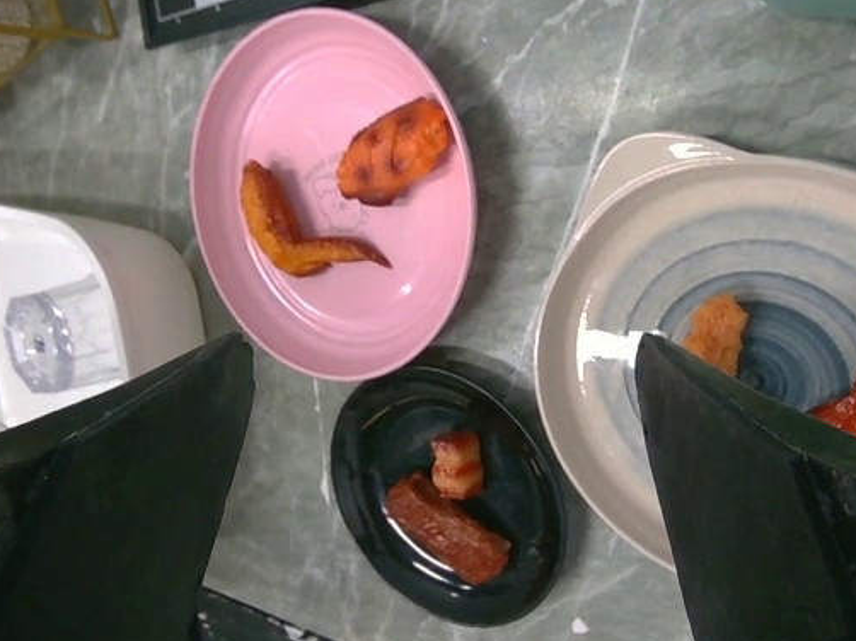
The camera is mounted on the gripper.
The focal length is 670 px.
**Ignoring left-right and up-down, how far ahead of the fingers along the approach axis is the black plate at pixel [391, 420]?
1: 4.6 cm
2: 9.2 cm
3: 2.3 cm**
2

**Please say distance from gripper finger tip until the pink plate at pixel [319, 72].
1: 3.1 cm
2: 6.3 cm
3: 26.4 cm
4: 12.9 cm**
3

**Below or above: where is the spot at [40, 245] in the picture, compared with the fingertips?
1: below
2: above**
2

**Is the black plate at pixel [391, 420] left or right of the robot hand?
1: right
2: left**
2

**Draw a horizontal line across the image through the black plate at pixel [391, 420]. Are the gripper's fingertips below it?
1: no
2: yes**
1

